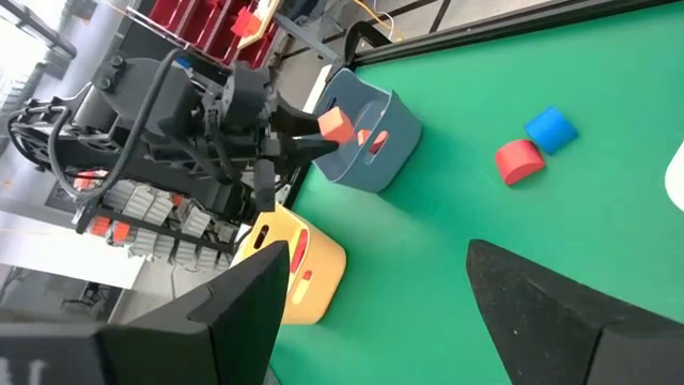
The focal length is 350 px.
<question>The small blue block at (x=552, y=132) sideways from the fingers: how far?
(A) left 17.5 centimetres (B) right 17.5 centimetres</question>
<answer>B</answer>
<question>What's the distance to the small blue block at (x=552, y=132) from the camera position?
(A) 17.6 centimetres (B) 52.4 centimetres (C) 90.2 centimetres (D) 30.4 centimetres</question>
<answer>D</answer>
